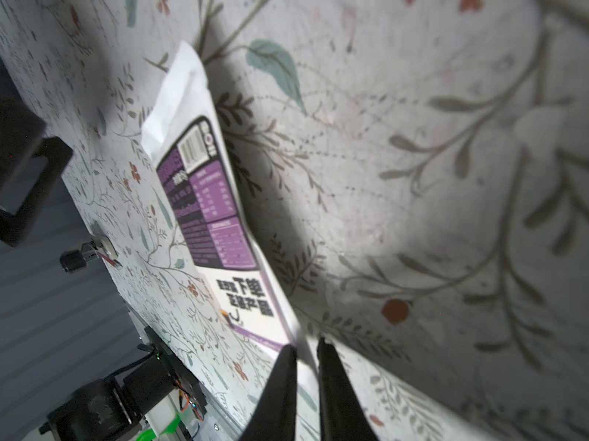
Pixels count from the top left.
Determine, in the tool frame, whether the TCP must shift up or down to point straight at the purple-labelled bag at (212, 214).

up

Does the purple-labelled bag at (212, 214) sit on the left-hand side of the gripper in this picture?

yes

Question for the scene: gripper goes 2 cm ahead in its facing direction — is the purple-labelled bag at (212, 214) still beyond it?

yes

